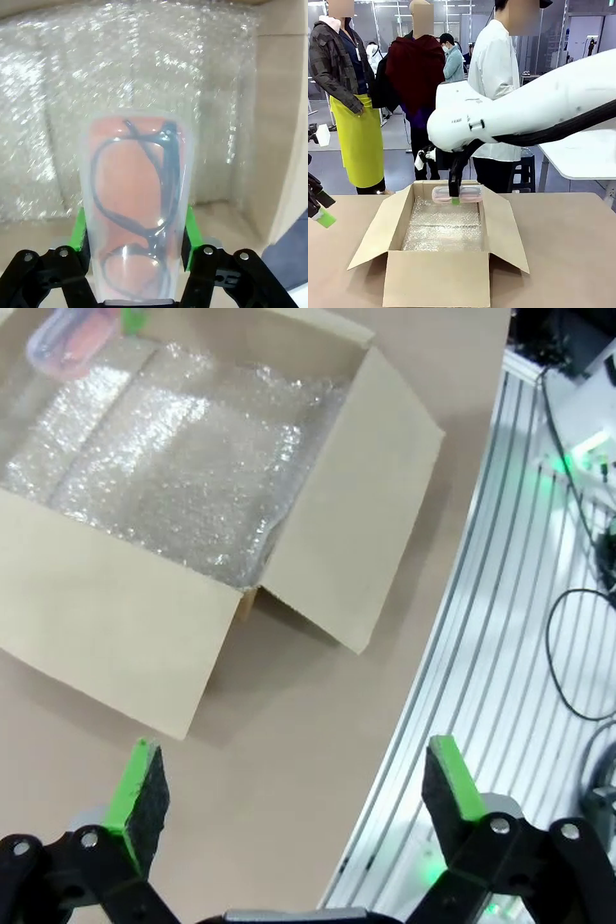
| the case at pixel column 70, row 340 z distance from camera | 29.2 cm |
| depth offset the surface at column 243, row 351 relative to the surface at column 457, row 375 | -7.0 cm |
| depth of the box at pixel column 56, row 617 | 31.8 cm |
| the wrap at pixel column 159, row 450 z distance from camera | 41.4 cm |
